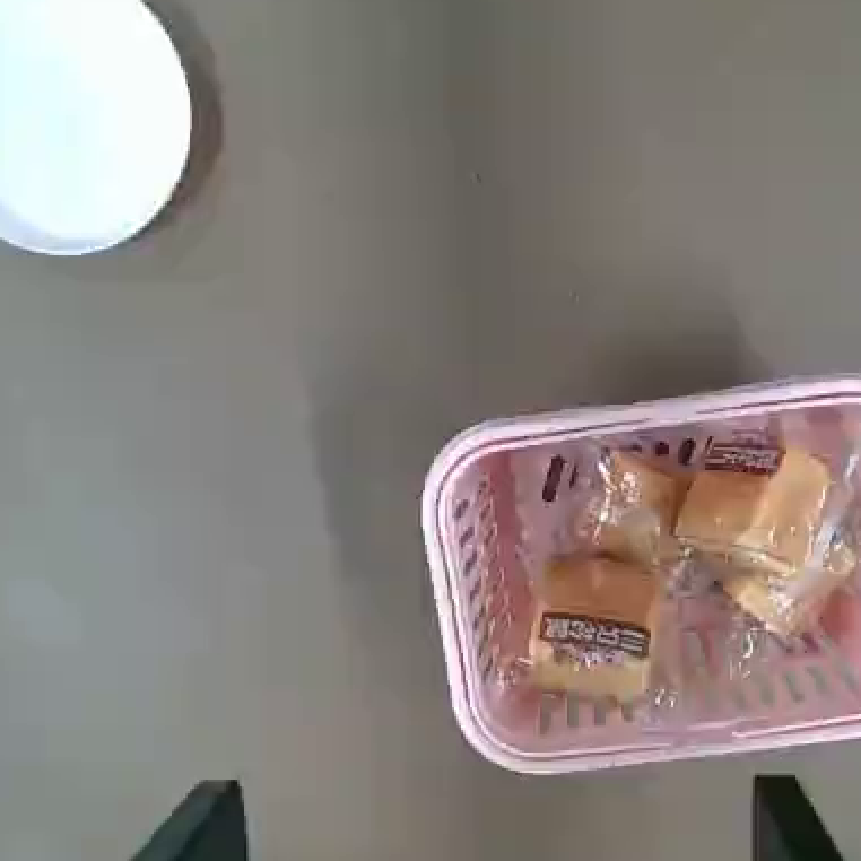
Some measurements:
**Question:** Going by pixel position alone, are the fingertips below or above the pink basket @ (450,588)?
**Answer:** below

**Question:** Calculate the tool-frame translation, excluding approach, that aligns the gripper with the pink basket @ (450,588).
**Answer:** 4.8 centimetres left / 4.3 centimetres down

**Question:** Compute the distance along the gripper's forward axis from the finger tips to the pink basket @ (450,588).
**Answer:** 31.4 centimetres

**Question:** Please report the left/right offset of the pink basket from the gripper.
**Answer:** 4.8 centimetres left

